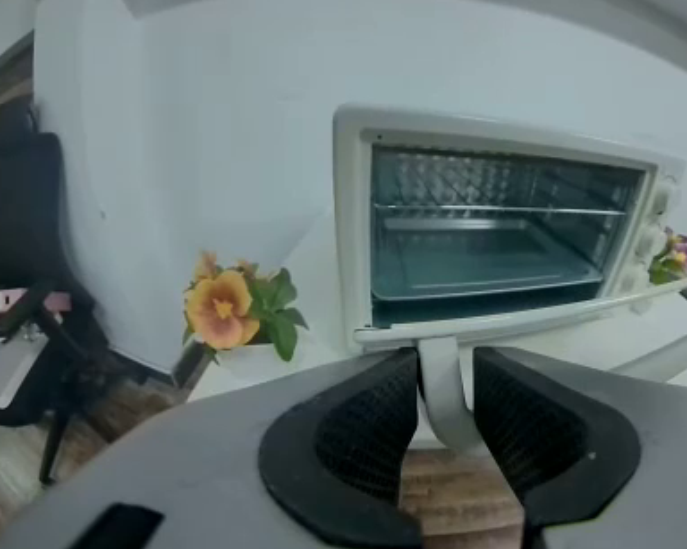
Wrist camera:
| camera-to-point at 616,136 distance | 0.431 meters |
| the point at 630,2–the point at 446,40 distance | 0.585 meters |
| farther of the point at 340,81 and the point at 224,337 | The point at 340,81 |
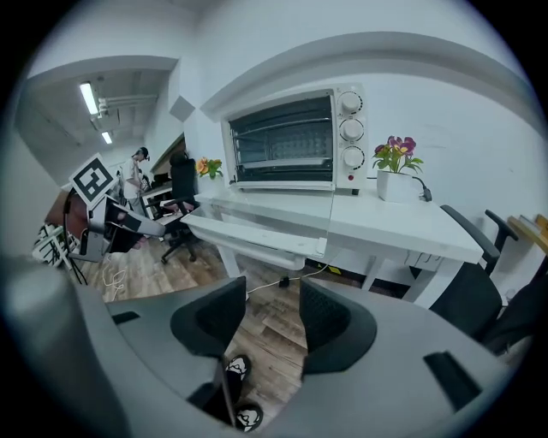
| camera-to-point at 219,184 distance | 0.466 meters |
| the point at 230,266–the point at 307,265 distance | 0.661 meters |
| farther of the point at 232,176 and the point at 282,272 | The point at 282,272 |
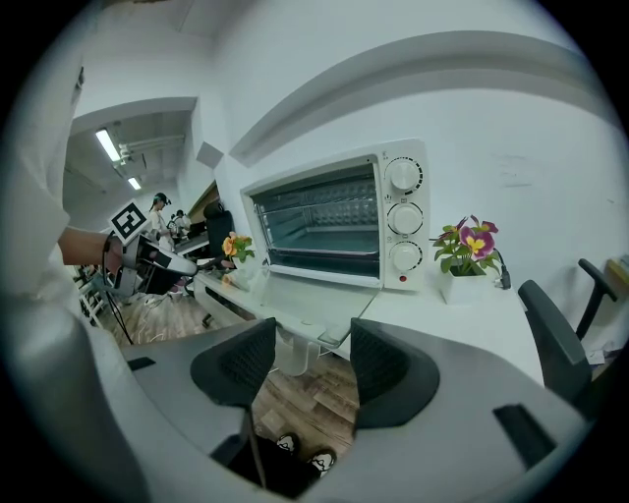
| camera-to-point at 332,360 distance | 0.819 meters |
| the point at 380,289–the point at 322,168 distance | 0.248 meters |
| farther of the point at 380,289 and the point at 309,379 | The point at 309,379 |
